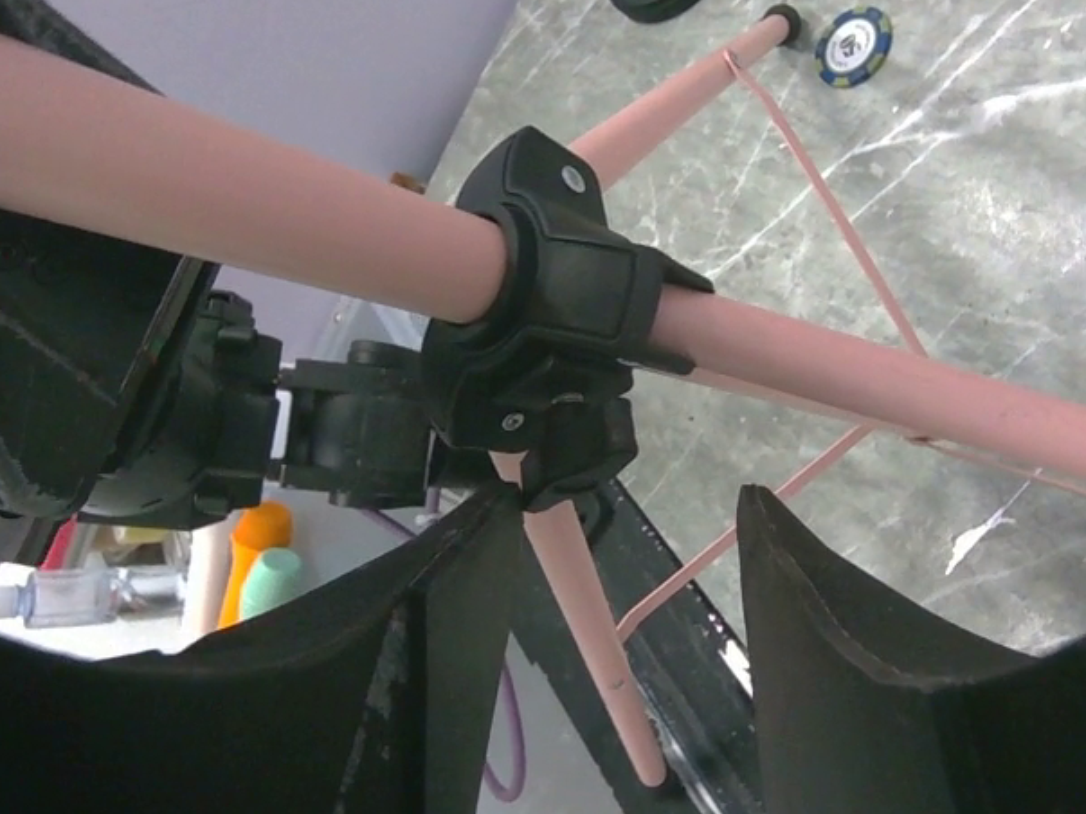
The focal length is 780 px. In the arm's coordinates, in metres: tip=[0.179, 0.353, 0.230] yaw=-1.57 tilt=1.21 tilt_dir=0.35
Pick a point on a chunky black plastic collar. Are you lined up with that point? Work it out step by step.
Chunky black plastic collar: at (546, 314)
Spot straight below the gripper: (626, 497)
Gap right in the image ≈ 0.009 m, ignoring height (the point only appears left of the landing spot because of the viewpoint)
Gap up in the image ≈ 0.028 m
Image right, in the arm's axes = (cos(yaw), sin(yaw)) = (cos(-1.57), sin(-1.57)) = (0.001, -1.000)
Image up, in the arm's axes = (-sin(yaw), cos(yaw)) = (1.000, 0.001)
Move = gap right · image right + gap up · image up = 0.009 · (0.001, -1.000) + 0.028 · (1.000, 0.001) = (0.028, -0.009) m
Goal = tip + move = (0.179, 0.353) + (0.028, -0.009) = (0.207, 0.344) m
Distance to move = √(0.028² + (-0.009)²) = 0.029 m
Lined up (within 0.02 m)? 0.029 ≥ 0.02, so no
